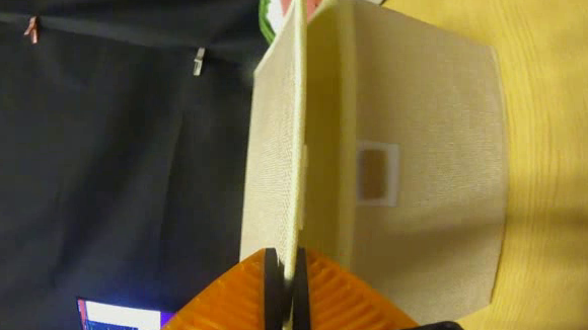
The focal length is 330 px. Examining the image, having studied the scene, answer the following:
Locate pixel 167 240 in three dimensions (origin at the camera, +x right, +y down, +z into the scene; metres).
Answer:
(-0.430, 0.314, 1.076)

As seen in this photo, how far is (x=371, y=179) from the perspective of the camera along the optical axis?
174 millimetres

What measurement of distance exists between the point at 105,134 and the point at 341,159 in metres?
1.14

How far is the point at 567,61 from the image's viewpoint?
0.582ft

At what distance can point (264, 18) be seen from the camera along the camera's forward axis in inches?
22.78

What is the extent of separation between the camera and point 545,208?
20.7 centimetres

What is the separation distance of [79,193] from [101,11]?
29.88 inches

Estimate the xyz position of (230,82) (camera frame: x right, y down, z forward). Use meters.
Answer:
(-0.239, -0.352, 1.197)

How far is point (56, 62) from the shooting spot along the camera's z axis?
102.0cm

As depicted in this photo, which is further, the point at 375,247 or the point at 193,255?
the point at 193,255

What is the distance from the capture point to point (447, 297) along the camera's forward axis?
0.20 m

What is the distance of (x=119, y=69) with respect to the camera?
1.09 meters

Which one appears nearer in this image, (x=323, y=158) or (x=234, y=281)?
(x=234, y=281)

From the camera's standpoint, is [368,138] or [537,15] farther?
[537,15]

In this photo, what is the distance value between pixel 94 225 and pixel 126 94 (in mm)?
563

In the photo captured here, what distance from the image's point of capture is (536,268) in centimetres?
20.6

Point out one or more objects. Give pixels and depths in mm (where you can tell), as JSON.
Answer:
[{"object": "storage box lid", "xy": [275, 133]}, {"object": "beige storage box", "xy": [427, 173], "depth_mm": 192}, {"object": "yellow table", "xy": [569, 31]}]

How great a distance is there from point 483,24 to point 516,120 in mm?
113
